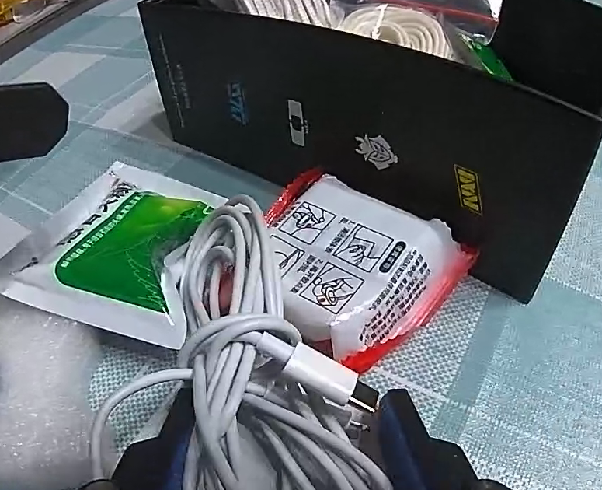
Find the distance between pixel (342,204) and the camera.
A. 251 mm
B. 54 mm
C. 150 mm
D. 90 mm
C
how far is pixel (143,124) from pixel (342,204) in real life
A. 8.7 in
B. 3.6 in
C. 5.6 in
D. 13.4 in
C
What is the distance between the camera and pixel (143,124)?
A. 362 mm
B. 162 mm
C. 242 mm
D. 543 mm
C
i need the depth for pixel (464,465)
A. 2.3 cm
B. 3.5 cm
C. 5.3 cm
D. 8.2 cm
D
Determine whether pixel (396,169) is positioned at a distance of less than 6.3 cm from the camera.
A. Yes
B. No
B
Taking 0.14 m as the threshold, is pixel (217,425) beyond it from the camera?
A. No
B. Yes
A
